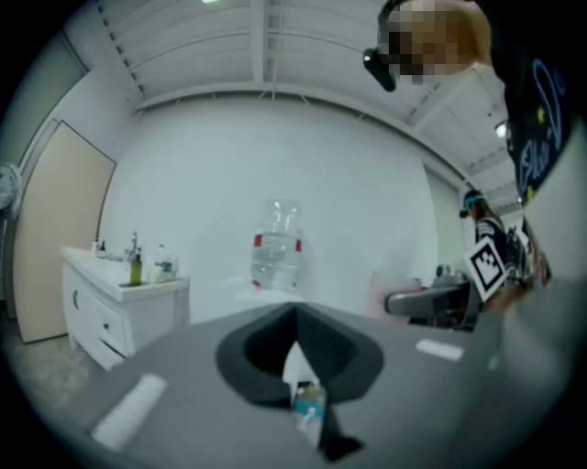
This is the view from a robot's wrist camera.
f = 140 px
The nearer to the camera, of the spot at pixel [224, 299] and the dispenser bottle at [276, 257], is the dispenser bottle at [276, 257].
The nearer to the camera, of the spot at pixel [191, 190] and the spot at pixel [343, 112], is the spot at pixel [191, 190].
The nearer to the camera, of the spot at pixel [248, 185] and the spot at pixel [223, 252], is the spot at pixel [223, 252].
The nearer to the camera, of the spot at pixel [360, 143] and the spot at pixel [221, 169], is the spot at pixel [221, 169].
From the dispenser bottle at [276, 257] to the spot at pixel [191, 190] it is 33.0 inches.
